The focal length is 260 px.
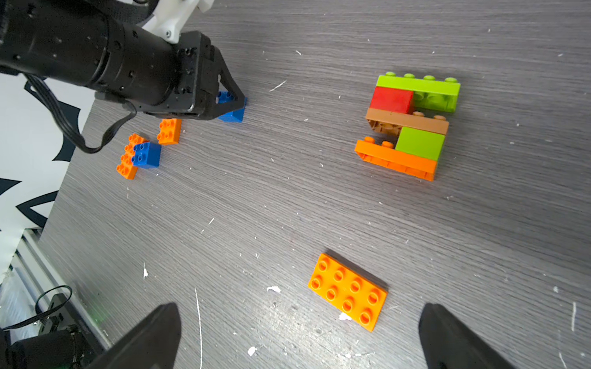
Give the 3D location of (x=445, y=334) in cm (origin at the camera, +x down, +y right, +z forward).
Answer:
(4.4, 4.7, 8.3)

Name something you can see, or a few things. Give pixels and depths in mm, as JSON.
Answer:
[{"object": "loose orange oblong brick", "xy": [347, 292], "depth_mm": 231}]

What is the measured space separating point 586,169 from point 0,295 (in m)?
0.949

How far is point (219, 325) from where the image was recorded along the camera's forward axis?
0.303 m

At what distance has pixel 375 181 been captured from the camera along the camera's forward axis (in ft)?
0.789

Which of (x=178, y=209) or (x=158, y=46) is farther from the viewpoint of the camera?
(x=178, y=209)

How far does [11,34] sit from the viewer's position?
144mm

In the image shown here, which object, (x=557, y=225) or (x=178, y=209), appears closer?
(x=557, y=225)

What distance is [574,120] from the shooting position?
0.176m

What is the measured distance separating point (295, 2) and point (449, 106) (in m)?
0.235

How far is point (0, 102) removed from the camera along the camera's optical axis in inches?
19.49

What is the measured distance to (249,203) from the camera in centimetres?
30.9

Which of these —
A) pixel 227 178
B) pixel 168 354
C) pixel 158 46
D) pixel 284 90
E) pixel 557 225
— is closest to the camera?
pixel 168 354

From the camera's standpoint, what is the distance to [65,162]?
1.965 feet

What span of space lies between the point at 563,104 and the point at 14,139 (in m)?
0.822

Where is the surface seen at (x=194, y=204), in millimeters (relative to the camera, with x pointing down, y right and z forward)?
(23, -133, 355)

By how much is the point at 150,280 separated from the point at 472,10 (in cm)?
46.9

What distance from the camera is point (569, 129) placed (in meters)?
0.177
